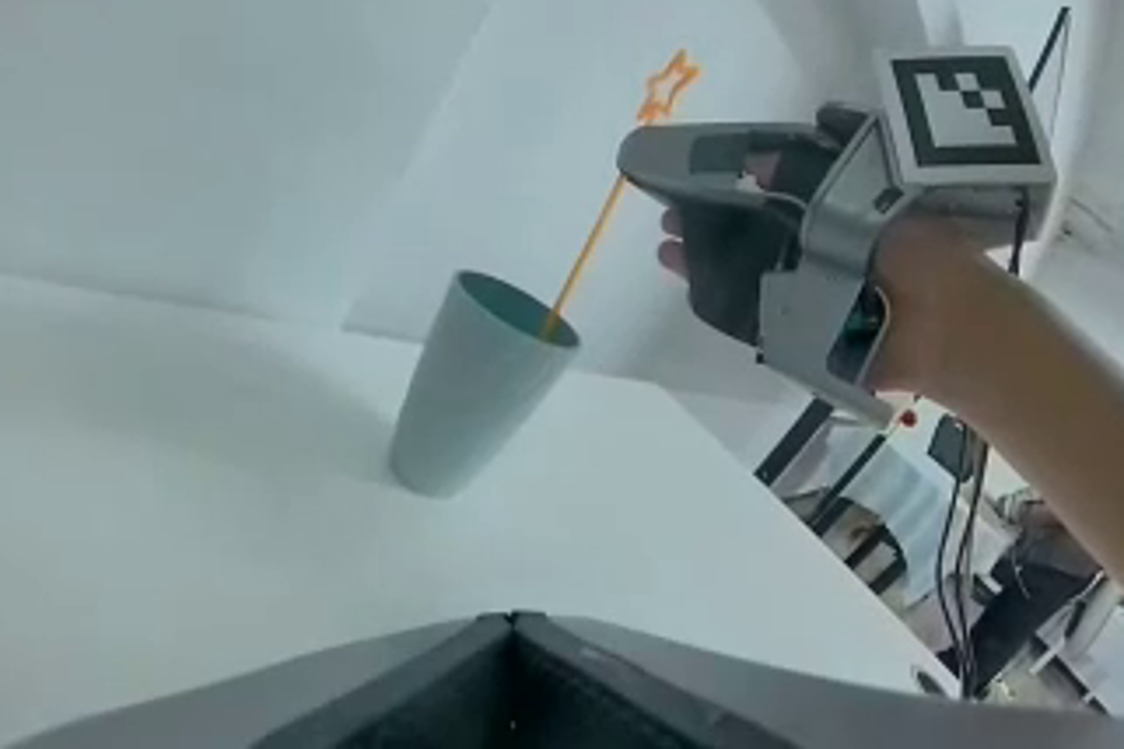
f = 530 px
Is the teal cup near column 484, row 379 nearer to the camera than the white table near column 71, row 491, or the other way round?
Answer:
the white table
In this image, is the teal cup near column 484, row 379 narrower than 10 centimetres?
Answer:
yes
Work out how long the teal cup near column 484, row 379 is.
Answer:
13.2 centimetres
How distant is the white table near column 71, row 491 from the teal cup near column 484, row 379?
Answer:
20.1 centimetres
